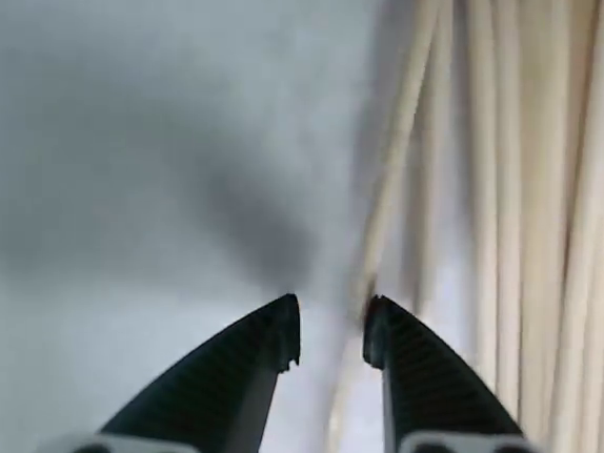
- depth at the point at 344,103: 11 centimetres.
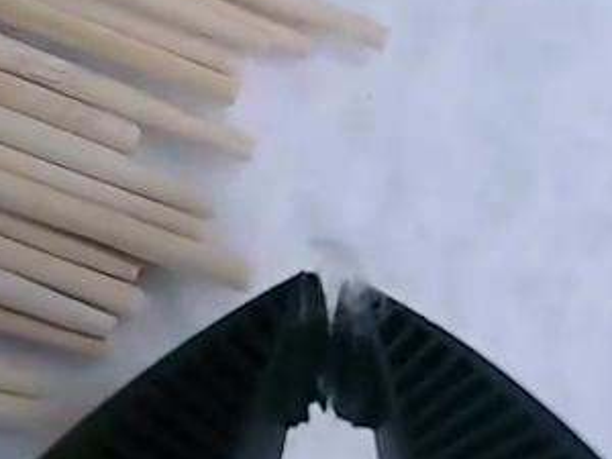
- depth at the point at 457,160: 18 centimetres.
